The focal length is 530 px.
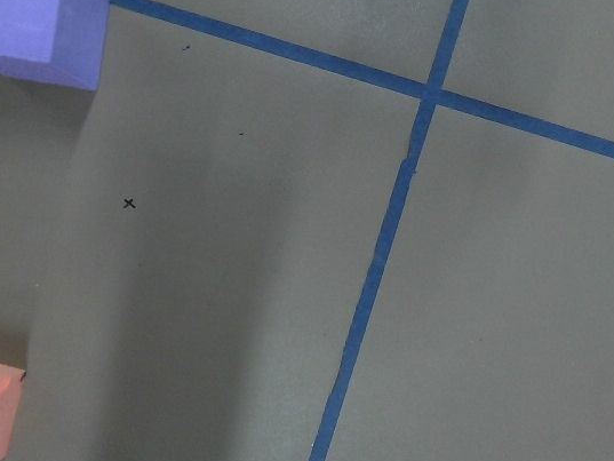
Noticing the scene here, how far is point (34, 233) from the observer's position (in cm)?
34.6

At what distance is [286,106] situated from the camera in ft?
1.119

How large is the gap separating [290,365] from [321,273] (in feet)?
0.207

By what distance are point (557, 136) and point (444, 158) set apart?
0.245 feet

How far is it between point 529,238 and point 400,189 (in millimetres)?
90

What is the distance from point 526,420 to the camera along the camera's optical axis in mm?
343

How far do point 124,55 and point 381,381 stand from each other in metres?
0.268

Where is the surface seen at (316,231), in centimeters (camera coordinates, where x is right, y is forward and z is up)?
(0.6, 34.2, -0.1)

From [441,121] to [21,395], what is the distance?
32.6 centimetres

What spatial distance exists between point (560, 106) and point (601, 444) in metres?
0.224

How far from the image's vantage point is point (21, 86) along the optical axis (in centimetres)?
34.4

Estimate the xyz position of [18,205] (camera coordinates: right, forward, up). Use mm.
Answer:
(-185, 345, 16)

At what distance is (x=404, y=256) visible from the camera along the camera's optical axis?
13.46 inches

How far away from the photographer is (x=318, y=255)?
343mm

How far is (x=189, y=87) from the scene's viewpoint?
0.342 m

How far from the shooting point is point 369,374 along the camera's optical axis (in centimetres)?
34.4

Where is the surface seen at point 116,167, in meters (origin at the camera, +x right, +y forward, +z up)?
(-0.123, 0.344, 0.040)

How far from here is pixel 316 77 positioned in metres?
0.341
